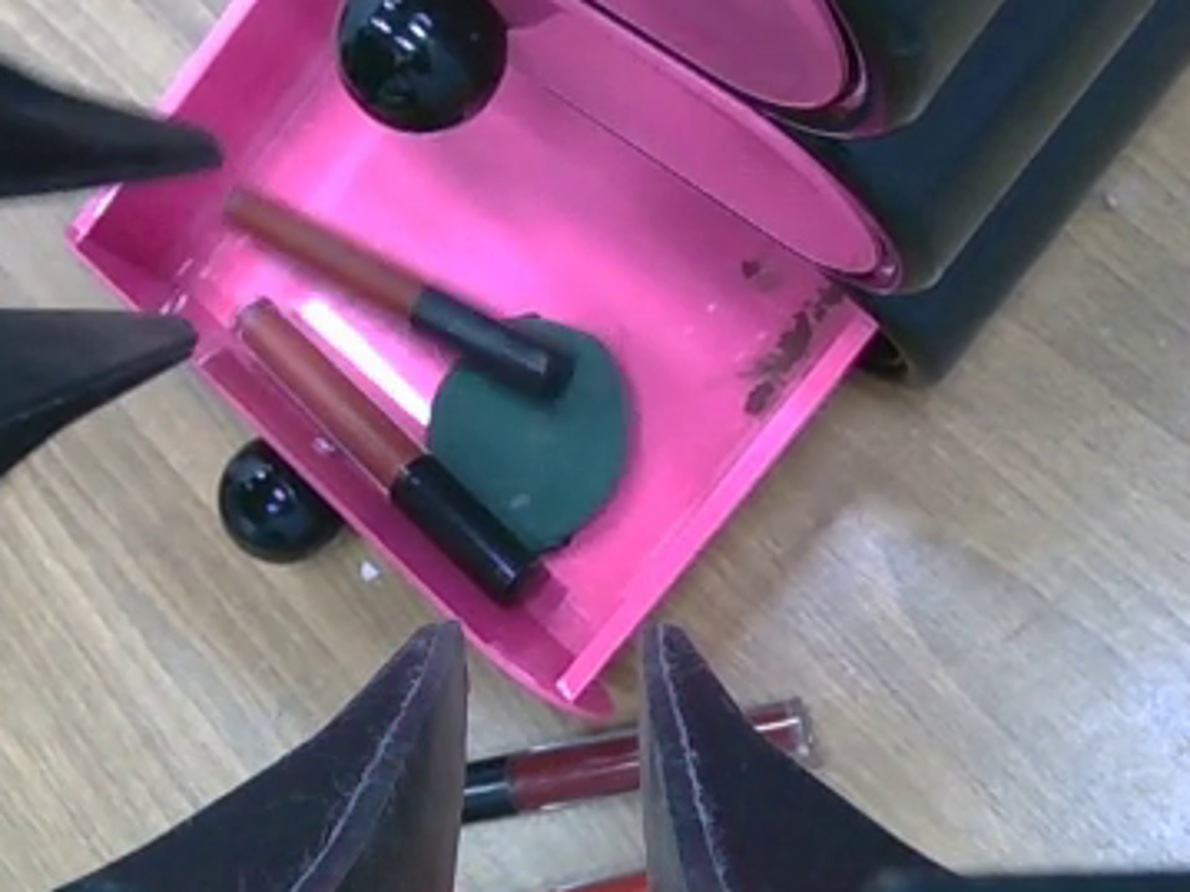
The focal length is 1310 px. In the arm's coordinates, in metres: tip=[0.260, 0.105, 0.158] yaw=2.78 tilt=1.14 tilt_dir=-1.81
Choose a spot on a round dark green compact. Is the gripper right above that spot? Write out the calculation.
Round dark green compact: at (532, 459)
Spot straight below the gripper: (743, 730)
Offset right in the image ≈ -0.043 m
Offset up in the image ≈ 0.060 m
Image right, in the arm's axes = (cos(yaw), sin(yaw)) = (cos(2.78), sin(2.78)) = (-0.935, 0.354)
Image up, in the arm's axes = (-sin(yaw), cos(yaw)) = (-0.354, -0.935)
Move = offset right × image right + offset up × image up = -0.043 × (-0.935, 0.354) + 0.060 × (-0.354, -0.935) = (0.019, -0.071) m
Goal = tip + move = (0.260, 0.105) + (0.019, -0.071) = (0.279, 0.034) m
Length of the move = √(0.019² + (-0.071)²) = 0.073 m
Lined up (within 0.02 m)? 0.073 ≥ 0.02, so no
